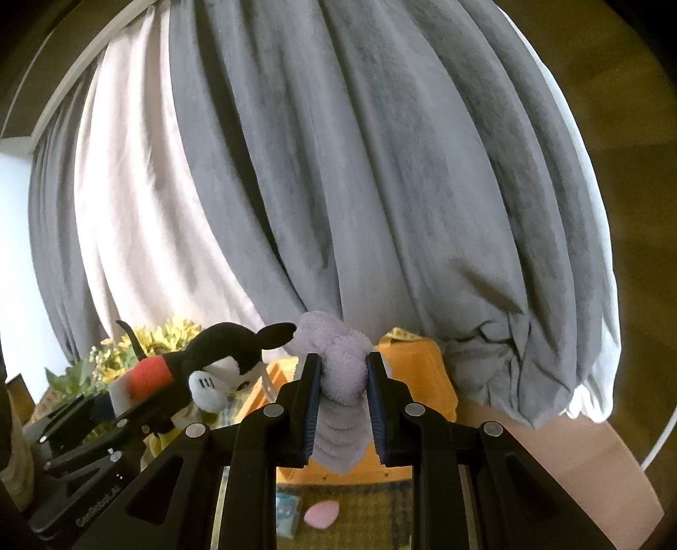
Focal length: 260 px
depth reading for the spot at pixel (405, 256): 45.0 cm
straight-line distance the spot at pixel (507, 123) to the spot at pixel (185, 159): 60.2 cm
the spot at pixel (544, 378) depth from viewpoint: 31.4 cm
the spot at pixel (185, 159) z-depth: 45.0 cm
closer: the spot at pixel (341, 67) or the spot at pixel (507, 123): The spot at pixel (507, 123)
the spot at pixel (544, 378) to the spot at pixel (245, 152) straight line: 63.1 cm
